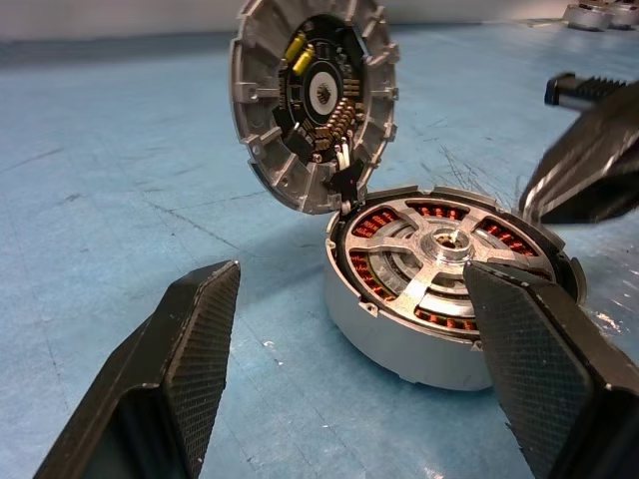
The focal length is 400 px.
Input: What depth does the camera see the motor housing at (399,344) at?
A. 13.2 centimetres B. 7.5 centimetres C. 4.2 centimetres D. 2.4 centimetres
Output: A
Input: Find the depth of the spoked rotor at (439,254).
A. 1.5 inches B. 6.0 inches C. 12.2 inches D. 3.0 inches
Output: B
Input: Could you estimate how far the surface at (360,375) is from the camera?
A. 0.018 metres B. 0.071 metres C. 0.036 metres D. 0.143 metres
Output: D
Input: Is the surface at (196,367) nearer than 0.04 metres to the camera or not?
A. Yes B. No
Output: B
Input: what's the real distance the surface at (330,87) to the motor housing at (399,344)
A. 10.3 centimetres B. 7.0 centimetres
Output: A
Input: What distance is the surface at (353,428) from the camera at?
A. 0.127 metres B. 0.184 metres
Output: A
